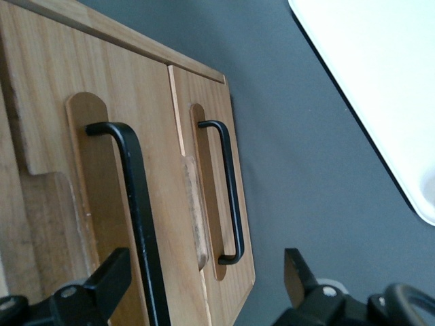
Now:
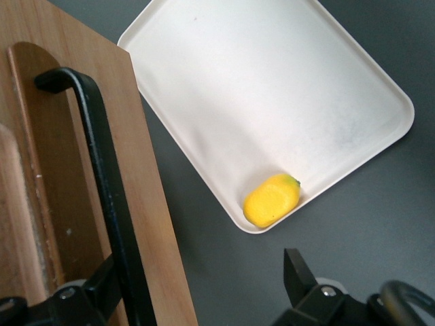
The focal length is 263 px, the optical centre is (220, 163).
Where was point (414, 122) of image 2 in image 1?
out of view
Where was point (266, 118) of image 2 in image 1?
out of view
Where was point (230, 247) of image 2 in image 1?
[397, 236]
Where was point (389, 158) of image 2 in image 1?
out of view
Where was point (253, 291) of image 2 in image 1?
[417, 286]
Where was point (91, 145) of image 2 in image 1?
moved
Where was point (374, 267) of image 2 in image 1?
out of view
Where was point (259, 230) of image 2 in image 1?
out of view
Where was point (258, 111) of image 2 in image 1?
out of view
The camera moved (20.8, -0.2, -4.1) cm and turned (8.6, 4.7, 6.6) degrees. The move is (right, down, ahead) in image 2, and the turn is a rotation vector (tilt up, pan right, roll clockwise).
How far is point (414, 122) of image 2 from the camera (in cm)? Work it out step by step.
Same point in image 1: out of view, so can't triangulate
Depth by eye: about 31.1 cm
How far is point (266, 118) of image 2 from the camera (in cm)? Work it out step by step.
Same point in image 1: out of view, so can't triangulate
Depth by eye: about 36.6 cm
